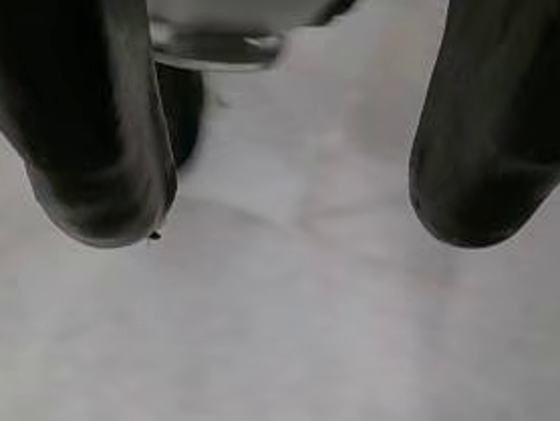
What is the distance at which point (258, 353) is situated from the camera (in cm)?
62.5

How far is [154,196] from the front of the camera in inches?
3.63

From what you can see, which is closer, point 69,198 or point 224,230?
point 69,198

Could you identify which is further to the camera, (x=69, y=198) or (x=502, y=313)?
(x=502, y=313)

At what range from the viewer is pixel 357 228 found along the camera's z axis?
25.23 inches

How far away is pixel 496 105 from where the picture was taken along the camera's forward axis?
7.3cm

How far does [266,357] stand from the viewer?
2.054 feet

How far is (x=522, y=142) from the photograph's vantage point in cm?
7.4

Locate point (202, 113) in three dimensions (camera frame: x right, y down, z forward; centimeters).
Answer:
(-6.0, -7.4, 62.7)

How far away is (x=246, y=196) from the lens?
62.9 cm

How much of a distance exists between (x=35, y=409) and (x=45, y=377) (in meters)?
0.026

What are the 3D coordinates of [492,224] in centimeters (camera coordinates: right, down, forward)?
(2.5, 0.2, 9.4)

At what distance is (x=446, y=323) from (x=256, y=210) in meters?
0.181

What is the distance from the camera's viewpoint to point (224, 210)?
0.626 metres

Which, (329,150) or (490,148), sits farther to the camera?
(329,150)

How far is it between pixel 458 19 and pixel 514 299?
2.002 feet

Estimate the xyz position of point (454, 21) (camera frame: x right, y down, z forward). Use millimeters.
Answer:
(18, -19, 83)

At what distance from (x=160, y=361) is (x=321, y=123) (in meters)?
0.226

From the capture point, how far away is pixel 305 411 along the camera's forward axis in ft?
2.064

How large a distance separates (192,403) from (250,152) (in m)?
0.203

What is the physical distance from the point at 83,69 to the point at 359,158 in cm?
58.6
